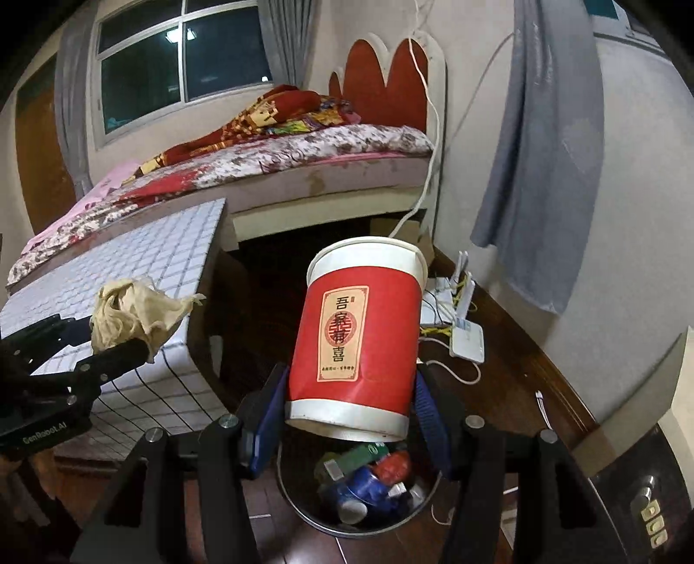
sensor-to-surface at (181, 327) distance:
24.4 centimeters.
the trash bin at pixel (304, 512) observed depth:
25.6 centimeters.
the surface at (444, 372) vs the surface at (194, 415) closest:
The surface at (194, 415).
camera range to the surface at (386, 352):
9.4 centimeters.
depth to the surface at (452, 490):
44.5 centimeters.
the surface at (395, 494)/the surface at (391, 319) farther from lens:
The surface at (395, 494).
